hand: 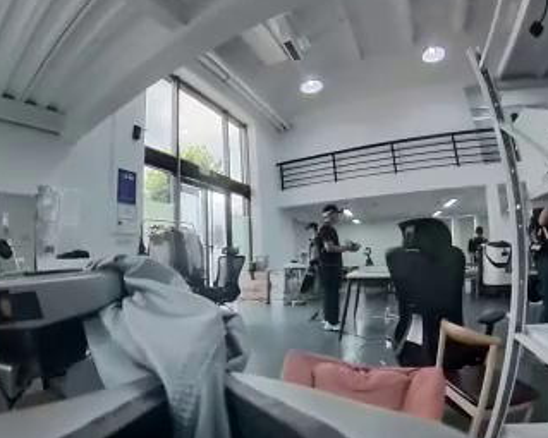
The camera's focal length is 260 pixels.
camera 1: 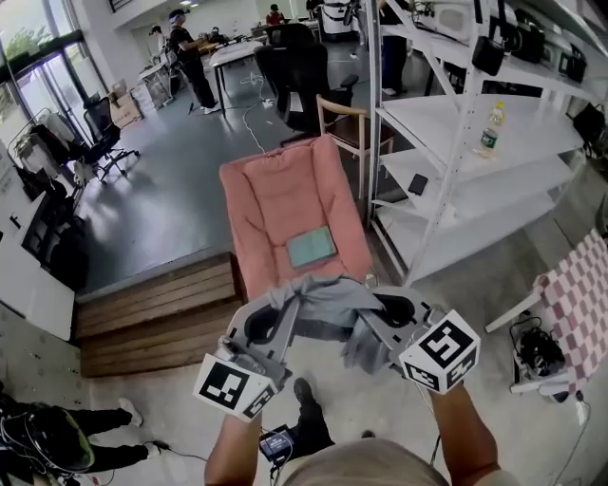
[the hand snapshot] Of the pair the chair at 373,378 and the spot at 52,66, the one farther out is the spot at 52,66.
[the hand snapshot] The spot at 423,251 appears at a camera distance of 4 feet.
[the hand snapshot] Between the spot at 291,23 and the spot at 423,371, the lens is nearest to the spot at 423,371.
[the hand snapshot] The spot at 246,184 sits 22 feet from the camera.
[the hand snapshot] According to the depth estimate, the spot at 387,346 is 9 feet from the camera.
